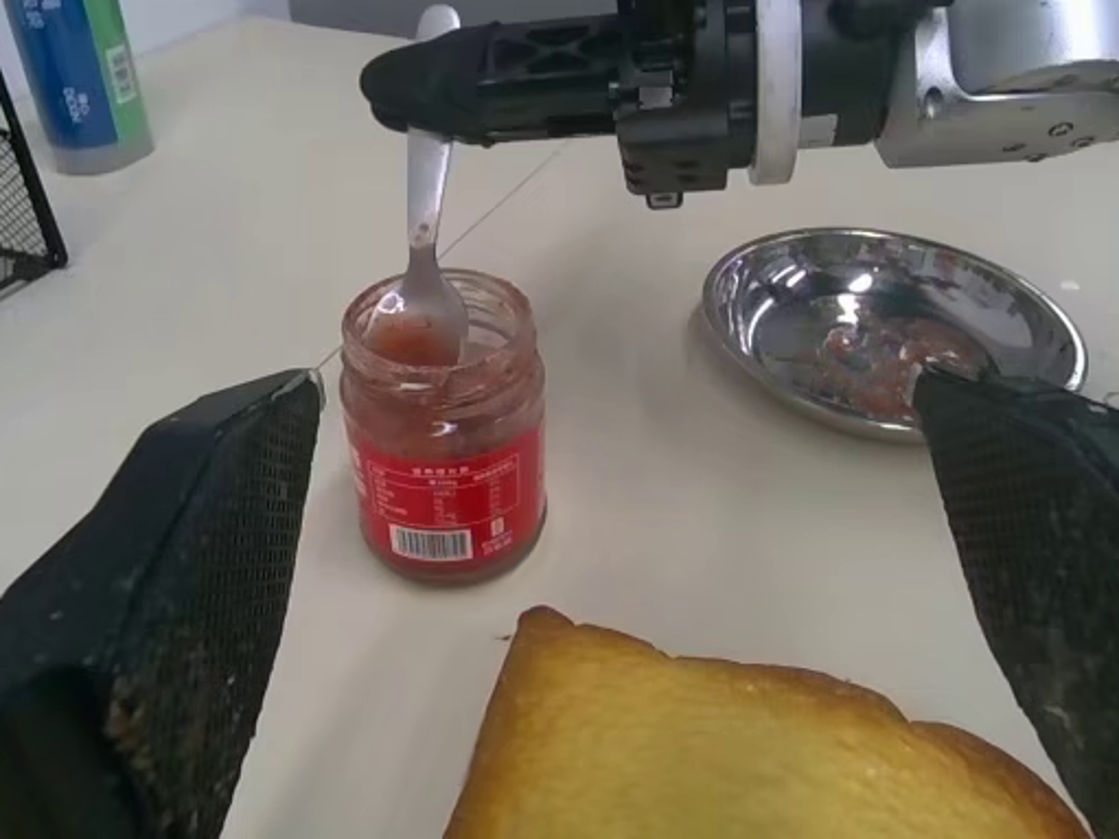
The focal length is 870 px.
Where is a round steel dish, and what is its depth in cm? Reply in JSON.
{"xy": [894, 327], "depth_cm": 35.6}
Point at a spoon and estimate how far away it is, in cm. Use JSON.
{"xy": [425, 217], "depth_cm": 23.1}
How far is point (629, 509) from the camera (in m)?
0.279
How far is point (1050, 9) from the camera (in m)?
0.192
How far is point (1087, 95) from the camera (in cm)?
20.3
